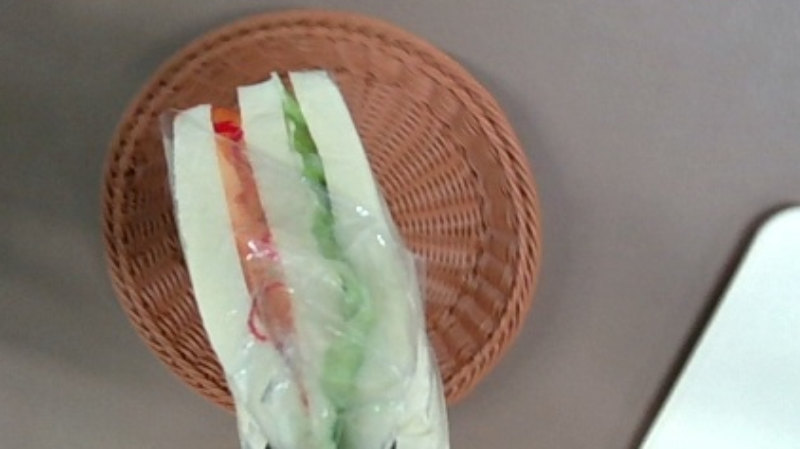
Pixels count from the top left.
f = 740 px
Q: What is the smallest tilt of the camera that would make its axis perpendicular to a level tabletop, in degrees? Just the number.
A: 18
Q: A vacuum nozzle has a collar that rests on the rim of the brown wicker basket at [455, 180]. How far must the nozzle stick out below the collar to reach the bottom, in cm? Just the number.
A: 4.4
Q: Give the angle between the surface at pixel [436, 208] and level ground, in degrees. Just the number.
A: 2
